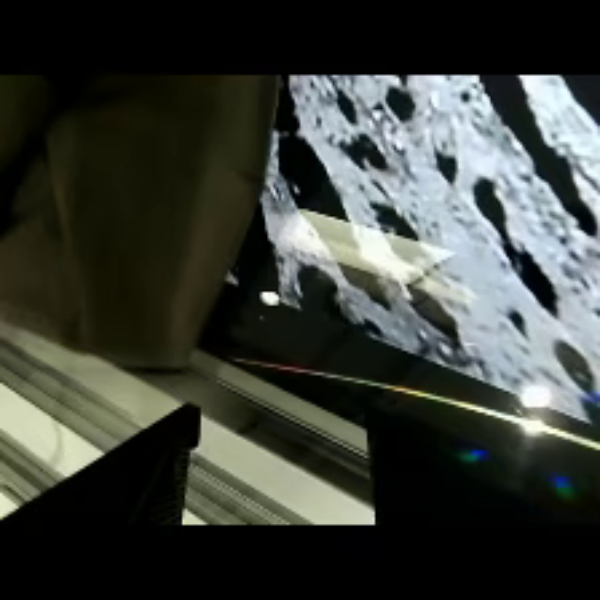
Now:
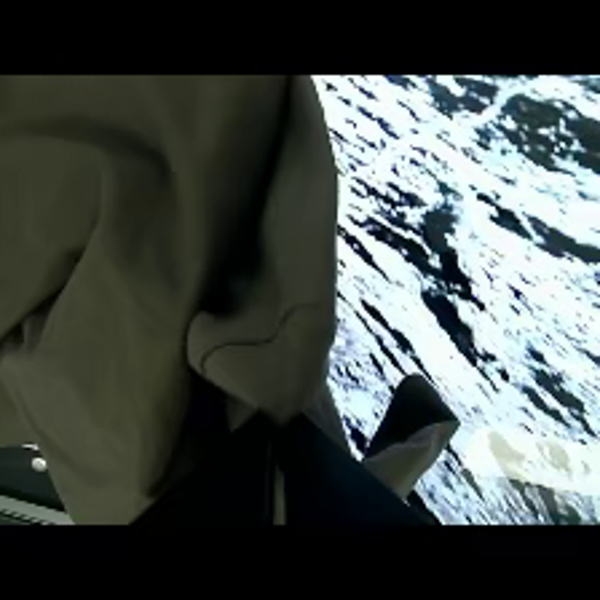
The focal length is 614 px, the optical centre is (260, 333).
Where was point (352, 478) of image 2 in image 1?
on the gripper
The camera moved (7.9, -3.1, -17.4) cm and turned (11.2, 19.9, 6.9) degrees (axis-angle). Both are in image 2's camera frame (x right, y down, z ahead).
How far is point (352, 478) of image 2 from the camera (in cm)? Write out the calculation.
Same point in image 1: it moves with the camera, so can't triangulate
Depth by eye ≈ 12.5 cm
